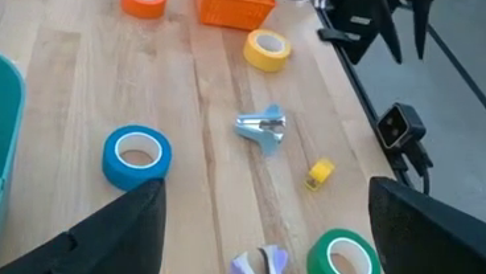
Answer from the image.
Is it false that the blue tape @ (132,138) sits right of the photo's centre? Yes
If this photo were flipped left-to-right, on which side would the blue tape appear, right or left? Right
